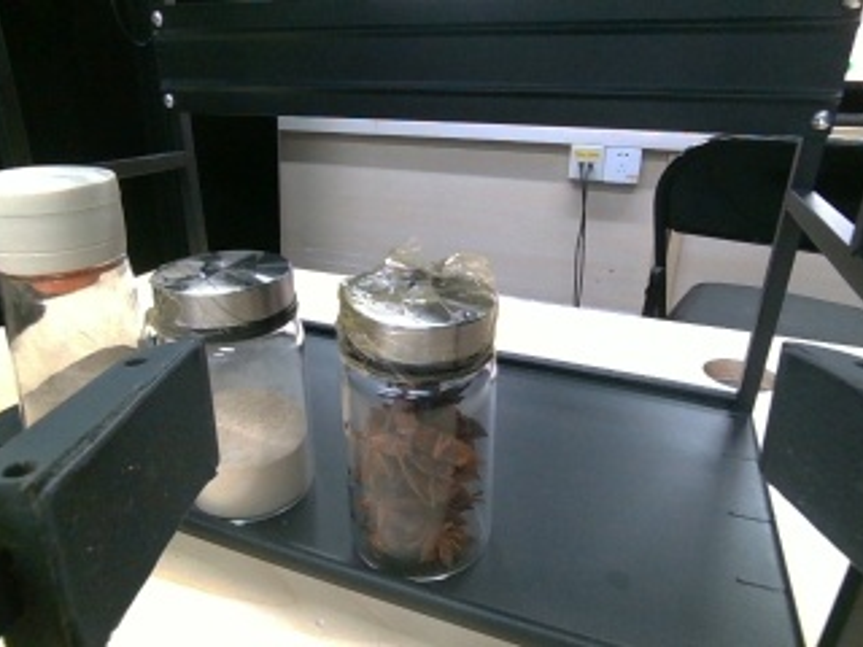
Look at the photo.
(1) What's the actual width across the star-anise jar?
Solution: 63 mm
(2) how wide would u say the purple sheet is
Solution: Not in view
